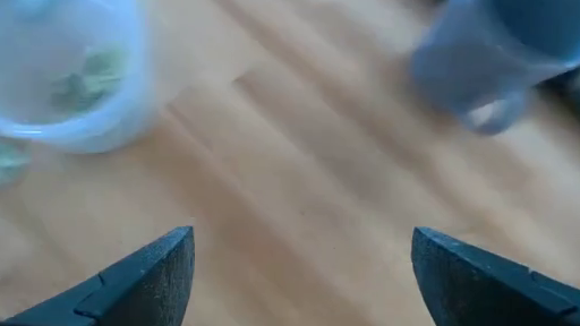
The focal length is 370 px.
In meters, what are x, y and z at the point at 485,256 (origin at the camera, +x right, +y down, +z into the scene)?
(0.045, 0.022, 0.086)

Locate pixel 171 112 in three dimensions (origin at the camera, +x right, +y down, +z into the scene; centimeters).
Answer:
(-8.9, -3.8, 27.6)

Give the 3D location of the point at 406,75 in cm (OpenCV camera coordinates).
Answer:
(9.6, -7.3, 31.5)

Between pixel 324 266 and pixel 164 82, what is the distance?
0.602 ft

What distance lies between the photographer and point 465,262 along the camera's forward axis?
0.271 ft

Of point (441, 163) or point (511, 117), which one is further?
point (441, 163)

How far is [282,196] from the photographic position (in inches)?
10.80

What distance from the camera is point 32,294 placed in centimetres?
23.1

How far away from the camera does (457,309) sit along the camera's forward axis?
85 mm

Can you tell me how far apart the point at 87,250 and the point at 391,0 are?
31.6cm

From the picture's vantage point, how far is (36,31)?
23.2 cm

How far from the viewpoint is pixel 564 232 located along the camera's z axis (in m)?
0.304

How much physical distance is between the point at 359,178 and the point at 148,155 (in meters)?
0.159

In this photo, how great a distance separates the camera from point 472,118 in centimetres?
27.3

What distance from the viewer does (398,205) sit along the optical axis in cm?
28.7

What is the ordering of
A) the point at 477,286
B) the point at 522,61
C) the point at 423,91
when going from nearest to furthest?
the point at 477,286 < the point at 522,61 < the point at 423,91

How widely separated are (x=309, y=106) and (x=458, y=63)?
0.107 meters

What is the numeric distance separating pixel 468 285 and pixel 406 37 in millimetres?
284

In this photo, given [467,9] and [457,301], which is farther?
[467,9]

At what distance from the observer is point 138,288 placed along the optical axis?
0.069m

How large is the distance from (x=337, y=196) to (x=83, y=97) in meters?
0.201

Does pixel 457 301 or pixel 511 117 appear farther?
pixel 511 117

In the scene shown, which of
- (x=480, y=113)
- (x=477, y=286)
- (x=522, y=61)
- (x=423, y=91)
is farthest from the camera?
(x=423, y=91)
